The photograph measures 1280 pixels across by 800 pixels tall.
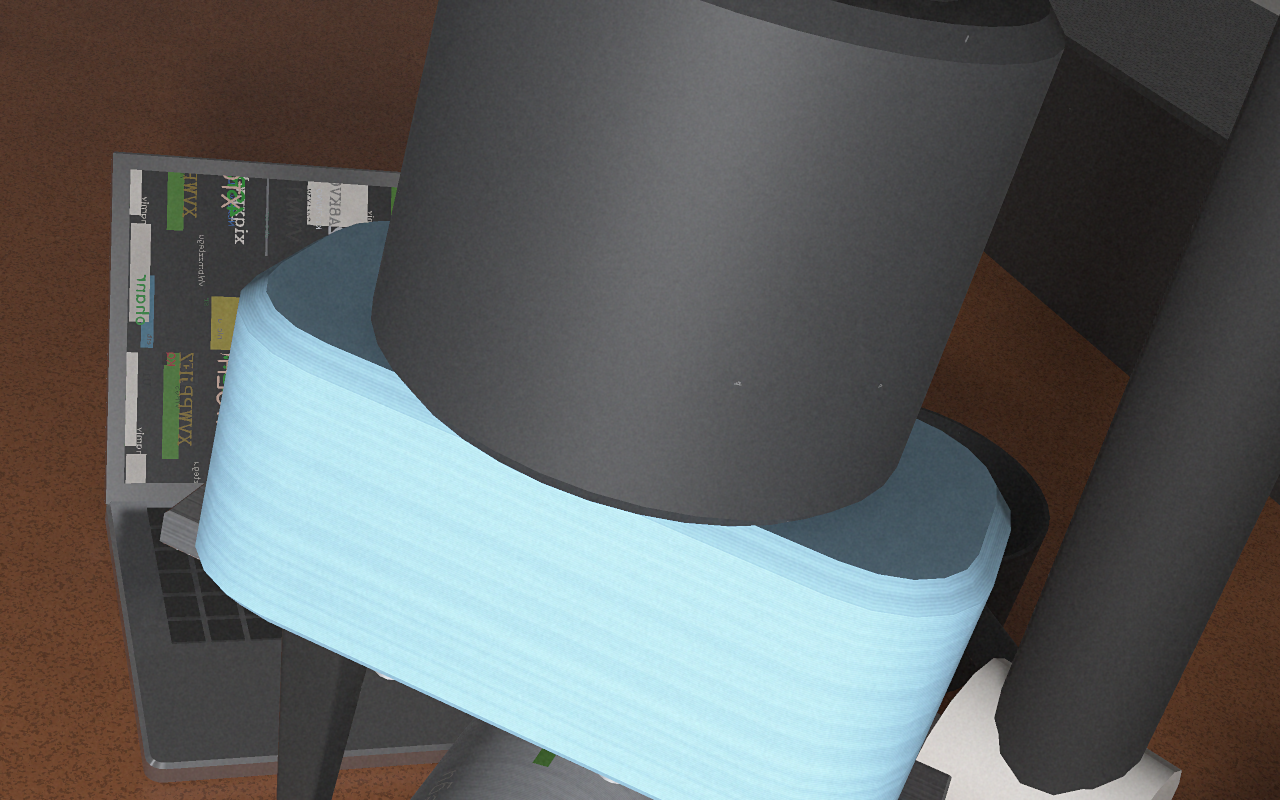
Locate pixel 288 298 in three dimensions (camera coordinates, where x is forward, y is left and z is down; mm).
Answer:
(223, 46, -13)

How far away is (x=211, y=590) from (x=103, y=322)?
0.959ft

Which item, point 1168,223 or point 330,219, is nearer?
point 330,219

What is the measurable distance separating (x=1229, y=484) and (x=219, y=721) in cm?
47.8

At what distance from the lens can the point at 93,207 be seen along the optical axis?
1218mm

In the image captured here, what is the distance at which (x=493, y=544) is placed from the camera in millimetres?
215

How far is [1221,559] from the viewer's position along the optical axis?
534 mm

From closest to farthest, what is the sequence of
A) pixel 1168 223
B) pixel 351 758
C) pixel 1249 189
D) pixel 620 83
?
pixel 620 83 → pixel 1249 189 → pixel 351 758 → pixel 1168 223

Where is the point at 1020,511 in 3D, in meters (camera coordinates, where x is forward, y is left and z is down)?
(1.001, -0.222, 0.065)

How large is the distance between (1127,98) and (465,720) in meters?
0.827

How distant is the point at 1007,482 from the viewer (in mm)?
1014

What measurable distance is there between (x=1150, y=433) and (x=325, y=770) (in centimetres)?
32.6

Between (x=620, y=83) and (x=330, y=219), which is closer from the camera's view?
(x=620, y=83)

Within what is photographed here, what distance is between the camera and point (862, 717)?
0.210 metres

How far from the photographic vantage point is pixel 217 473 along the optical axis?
0.758 feet

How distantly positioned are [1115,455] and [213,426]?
1.805 feet

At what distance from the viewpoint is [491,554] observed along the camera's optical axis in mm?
215

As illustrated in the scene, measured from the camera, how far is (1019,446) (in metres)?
1.235

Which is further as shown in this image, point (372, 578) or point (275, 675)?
point (275, 675)

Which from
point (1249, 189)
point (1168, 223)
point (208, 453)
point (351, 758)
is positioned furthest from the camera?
point (1168, 223)

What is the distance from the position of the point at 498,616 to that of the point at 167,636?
2.147 ft

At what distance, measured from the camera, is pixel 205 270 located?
0.928m

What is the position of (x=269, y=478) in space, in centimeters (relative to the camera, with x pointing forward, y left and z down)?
(22.3, 4.8, 1.0)
